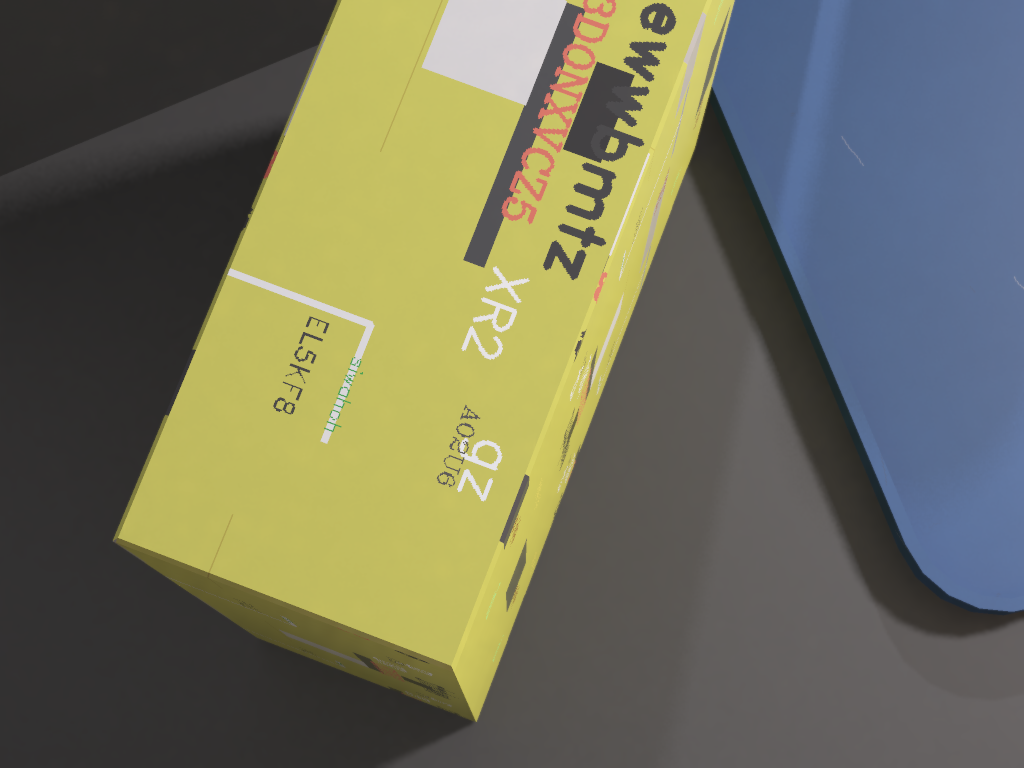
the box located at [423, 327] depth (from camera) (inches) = 14.9
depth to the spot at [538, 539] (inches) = 20.8
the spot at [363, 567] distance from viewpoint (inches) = 14.6
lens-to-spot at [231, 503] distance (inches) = 14.7
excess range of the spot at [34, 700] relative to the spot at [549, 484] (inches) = 4.2
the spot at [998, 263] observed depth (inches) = 23.5
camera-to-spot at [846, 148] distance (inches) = 23.7
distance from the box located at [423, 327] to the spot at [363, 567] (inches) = 1.6
